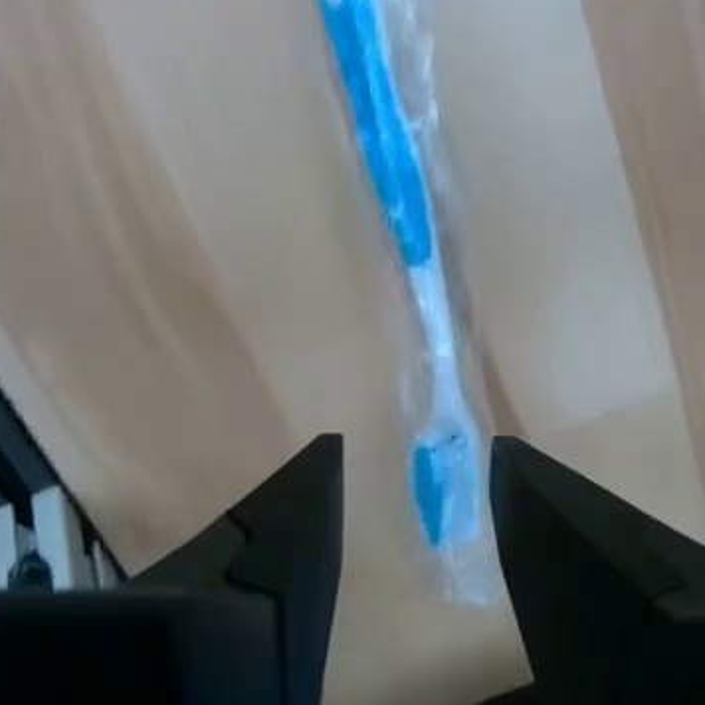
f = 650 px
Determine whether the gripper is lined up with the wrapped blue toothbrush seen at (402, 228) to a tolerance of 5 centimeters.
yes
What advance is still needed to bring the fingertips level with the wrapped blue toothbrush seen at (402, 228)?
Looks like 3.7 centimeters.
